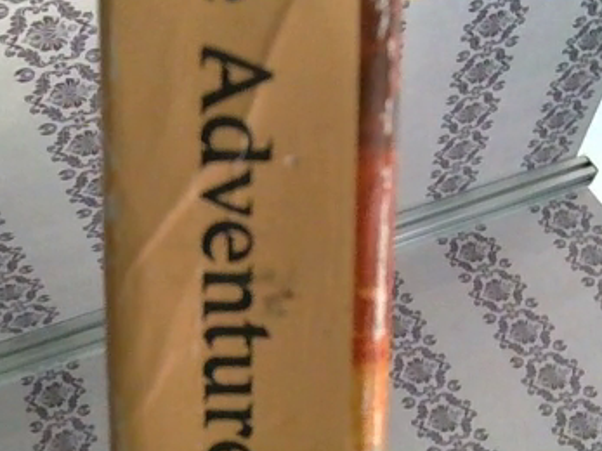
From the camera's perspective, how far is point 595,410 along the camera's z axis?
0.762 metres

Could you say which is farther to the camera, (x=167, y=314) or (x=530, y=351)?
(x=530, y=351)

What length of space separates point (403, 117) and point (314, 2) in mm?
703

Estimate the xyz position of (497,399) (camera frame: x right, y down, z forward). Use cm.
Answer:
(21.6, 19.4, 77.1)

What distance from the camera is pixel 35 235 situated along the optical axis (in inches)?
25.81

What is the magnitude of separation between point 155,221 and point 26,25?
494mm

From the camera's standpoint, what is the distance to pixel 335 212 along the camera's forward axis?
49mm

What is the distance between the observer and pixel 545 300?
2.751 feet

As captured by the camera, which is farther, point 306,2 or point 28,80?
point 28,80

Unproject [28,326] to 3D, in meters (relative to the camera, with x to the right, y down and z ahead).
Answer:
(-0.317, 0.118, 0.768)

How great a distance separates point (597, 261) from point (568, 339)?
12.0 cm

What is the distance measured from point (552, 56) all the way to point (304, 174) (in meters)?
0.773

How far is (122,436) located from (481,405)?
769 mm

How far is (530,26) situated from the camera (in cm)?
70.2

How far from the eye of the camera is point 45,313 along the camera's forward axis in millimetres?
764

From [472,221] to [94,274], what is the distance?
479 mm

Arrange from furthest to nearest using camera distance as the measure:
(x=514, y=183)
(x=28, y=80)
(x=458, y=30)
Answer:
(x=514, y=183) > (x=458, y=30) > (x=28, y=80)

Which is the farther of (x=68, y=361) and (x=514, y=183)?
(x=514, y=183)

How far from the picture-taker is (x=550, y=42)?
73.5 cm

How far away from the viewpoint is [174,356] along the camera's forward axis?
0.164 feet

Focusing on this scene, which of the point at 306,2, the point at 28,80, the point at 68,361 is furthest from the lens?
the point at 68,361

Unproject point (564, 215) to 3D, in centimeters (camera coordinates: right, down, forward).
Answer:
(33.9, -1.2, 91.0)

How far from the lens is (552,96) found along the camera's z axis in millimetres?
812
